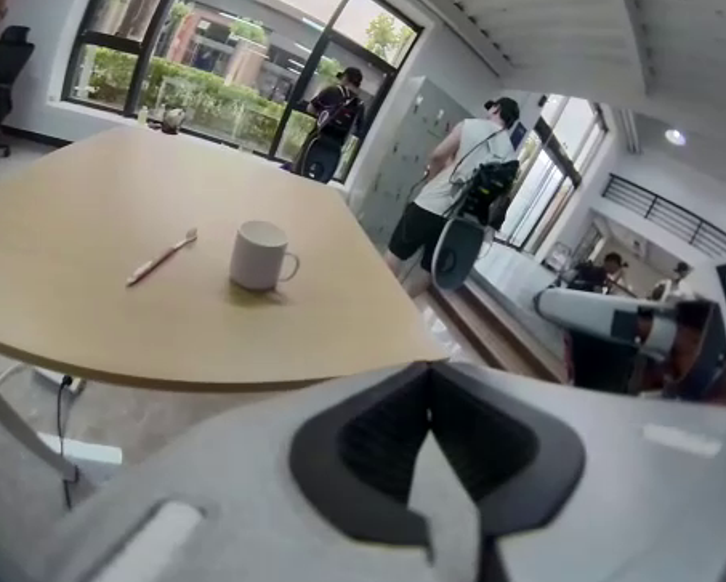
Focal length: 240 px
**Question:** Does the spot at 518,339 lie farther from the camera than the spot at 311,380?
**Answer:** yes

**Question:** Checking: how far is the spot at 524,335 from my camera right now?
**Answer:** about 1.82 metres

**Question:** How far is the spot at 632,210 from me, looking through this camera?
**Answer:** about 3.55 metres

